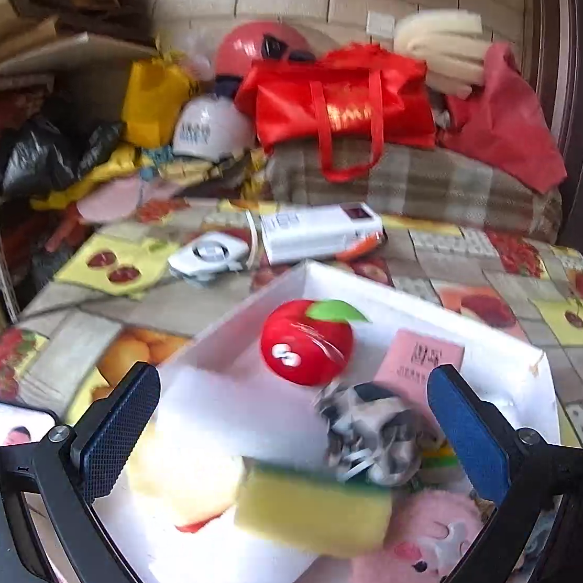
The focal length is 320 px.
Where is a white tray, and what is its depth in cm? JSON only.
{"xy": [528, 361], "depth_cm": 22.0}
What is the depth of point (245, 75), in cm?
62.6
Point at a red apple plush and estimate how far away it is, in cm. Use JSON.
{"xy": [306, 343], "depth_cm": 20.3}
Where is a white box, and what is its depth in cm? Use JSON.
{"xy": [319, 233], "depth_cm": 38.1}
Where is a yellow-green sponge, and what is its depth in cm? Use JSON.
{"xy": [314, 508], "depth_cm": 9.9}
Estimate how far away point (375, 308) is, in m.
0.285
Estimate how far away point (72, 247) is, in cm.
69.8
